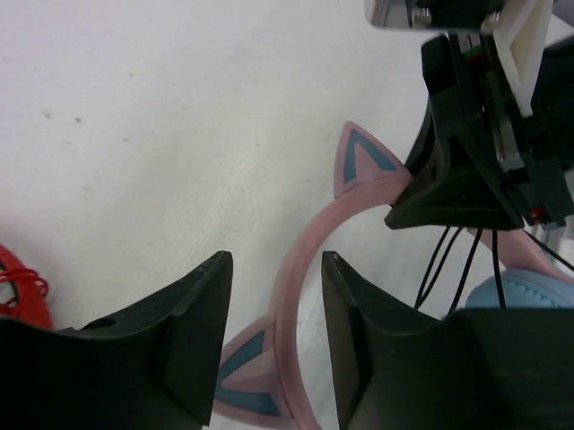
fingertips nearer the pink headband near [260, 390] or the light blue ear cup near [526, 288]: The pink headband
approach-axis distance from fingertips to the cat ear near [363, 160]: 0.077 m
the cat ear near [363, 160] L-R distance from jaws: 0.050 m right
